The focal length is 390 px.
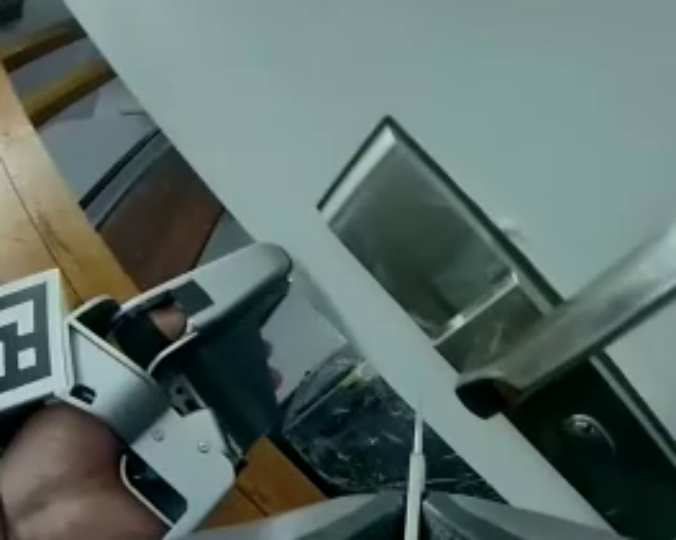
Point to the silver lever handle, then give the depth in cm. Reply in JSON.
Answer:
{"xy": [626, 298], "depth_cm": 10.0}

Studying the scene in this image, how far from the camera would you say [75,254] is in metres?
0.531

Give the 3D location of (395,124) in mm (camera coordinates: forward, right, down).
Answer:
(192, 27, -75)

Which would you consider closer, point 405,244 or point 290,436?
point 405,244

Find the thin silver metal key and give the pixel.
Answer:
[413, 487]

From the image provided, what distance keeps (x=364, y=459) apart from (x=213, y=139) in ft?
3.151

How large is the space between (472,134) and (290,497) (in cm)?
50.4

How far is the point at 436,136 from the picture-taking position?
0.600 feet

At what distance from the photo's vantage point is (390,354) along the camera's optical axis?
0.798ft

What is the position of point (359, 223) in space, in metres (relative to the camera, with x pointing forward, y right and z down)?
(0.218, 0.012, -0.026)

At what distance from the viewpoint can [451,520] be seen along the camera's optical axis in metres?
0.079

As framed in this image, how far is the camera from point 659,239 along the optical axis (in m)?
0.095

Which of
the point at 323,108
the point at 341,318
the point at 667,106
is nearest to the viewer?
the point at 667,106

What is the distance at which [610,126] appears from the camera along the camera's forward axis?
0.136 metres

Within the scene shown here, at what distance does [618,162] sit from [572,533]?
0.488 ft

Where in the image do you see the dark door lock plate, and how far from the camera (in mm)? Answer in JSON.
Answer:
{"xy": [618, 441], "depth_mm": 165}

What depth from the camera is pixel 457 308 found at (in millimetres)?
199

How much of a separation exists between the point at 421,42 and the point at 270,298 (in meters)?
0.164

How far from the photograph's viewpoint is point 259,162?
0.829ft

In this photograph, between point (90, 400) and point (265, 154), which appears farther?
point (265, 154)
